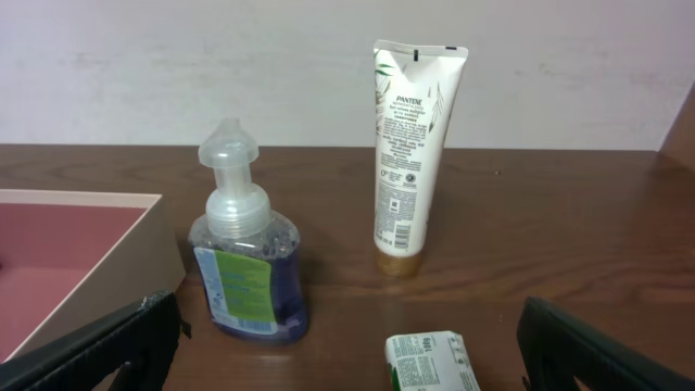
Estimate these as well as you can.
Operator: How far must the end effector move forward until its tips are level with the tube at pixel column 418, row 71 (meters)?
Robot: About 0.203 meters
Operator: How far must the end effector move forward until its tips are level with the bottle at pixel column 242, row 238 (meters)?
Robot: About 0.122 meters
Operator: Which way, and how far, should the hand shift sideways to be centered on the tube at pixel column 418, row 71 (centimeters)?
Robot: Right by 5.4 centimeters
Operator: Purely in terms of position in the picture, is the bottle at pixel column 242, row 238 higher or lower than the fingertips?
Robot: Higher
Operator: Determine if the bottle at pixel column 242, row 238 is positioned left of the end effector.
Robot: Yes
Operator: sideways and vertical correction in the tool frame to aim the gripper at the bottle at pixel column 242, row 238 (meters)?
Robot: Left by 0.066 meters, down by 0.049 meters
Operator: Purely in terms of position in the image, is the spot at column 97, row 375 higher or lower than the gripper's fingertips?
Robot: Lower
